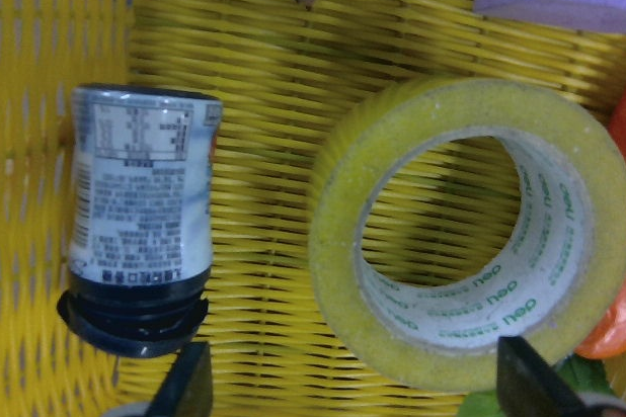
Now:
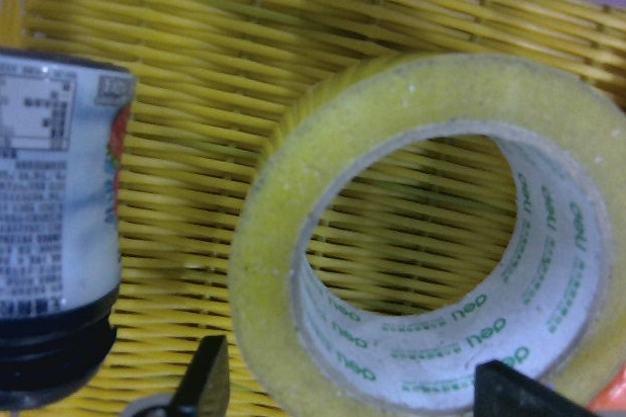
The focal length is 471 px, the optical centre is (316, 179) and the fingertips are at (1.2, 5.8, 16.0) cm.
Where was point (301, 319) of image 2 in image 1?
[362, 280]
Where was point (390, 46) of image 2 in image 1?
[412, 68]
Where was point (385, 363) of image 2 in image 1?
[423, 319]
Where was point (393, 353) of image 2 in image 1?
[429, 312]
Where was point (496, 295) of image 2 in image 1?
[508, 264]
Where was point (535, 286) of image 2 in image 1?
[538, 253]
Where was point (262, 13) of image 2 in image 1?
[310, 47]
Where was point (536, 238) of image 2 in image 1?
[537, 215]
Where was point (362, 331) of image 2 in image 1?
[402, 297]
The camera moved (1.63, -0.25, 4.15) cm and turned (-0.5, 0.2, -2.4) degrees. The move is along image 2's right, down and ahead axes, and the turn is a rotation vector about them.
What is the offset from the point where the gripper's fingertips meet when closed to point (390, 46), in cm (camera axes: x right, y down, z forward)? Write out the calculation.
In image 1: (412, 68)
Lens distortion: small
Without the rotation = (412, 68) rotated by (0.5, -0.2, 2.4) degrees = (415, 68)
Disparity in x = 415 - 390 = 25 px
Pixels from centre = 415 - 316 = 99 px
Depth = (focal length * move right - pixels from centre * move ahead) / disparity = (471 * 1.63 - 99 * 4.15) / 25 = (767.73 - 410.85) / 25 = 356.88 / 25 = 14.3 cm
Right of the camera = (x - centre x) * depth / focal length = (390 - 316) * 14.3 / 471 = 2.2 cm
Down from the camera = (y - centre y) * depth / focal length = (46 - 179) * 14.3 / 471 = -4.0 cm
From the fingertips = (right, down, depth) - fingertips = (2.2, -4.0, 14.3) - (1.2, 5.8, 16.0) = (1.0, -9.8, -1.7) cm
Is that point where the fingertips would close? no
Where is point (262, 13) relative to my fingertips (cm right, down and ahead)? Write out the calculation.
In image 1: (310, 47)
Lens distortion: small
Without the rotation = (310, 47) rotated by (0.5, -0.2, 2.4) degrees = (314, 42)
Disparity in x = 314 - 262 = 52 px
Pixels from centre = 314 - 316 = -2 px
Depth = (focal length * move right - pixels from centre * move ahead) / disparity = (471 * 1.63 - (-2) * 4.15) / 52 = (767.73 - (-8.3)) / 52 = 776.03 / 52 = 14.9 cm
Right of the camera = (x - centre x) * depth / focal length = (262 - 316) * 14.9 / 471 = -1.7 cm
Down from the camera = (y - centre y) * depth / focal length = (13 - 179) * 14.9 / 471 = -5.3 cm
From the fingertips = (right, down, depth) - fingertips = (-1.7, -5.3, 14.9) - (1.2, 5.8, 16.0) = (-2.9, -11.1, -1.1) cm
Is that point where the fingertips would close? no
